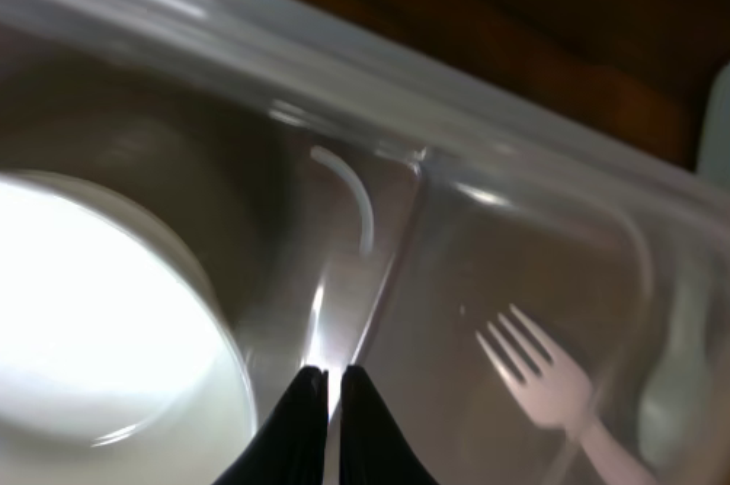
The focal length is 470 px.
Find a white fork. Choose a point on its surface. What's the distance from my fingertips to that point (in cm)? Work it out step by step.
Where the fingertips would meet: pixel (327, 405), depth ≈ 9.5 cm
White fork: pixel (551, 392), depth ≈ 18.4 cm
Forward = object depth - fingertip depth = 18.4 - 9.5 = 8.9 cm
Right of the fingertips ≈ 8.8 cm
Down from the fingertips ≈ 2.8 cm
Total distance = √(forward² + right² + down²) = √(8.9² + 8.8² + 2.8²) = 12.8 cm
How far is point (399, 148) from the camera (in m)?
0.146
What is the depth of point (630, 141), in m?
0.155
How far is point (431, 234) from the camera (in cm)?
15.7
